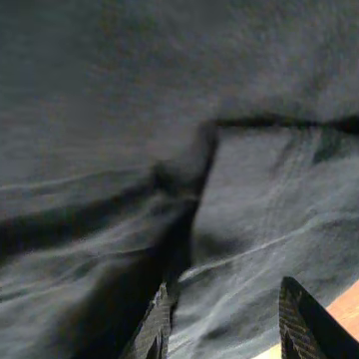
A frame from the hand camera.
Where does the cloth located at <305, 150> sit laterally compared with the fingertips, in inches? 0.8 inches to the right
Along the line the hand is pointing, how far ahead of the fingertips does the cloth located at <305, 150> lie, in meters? 0.008 meters
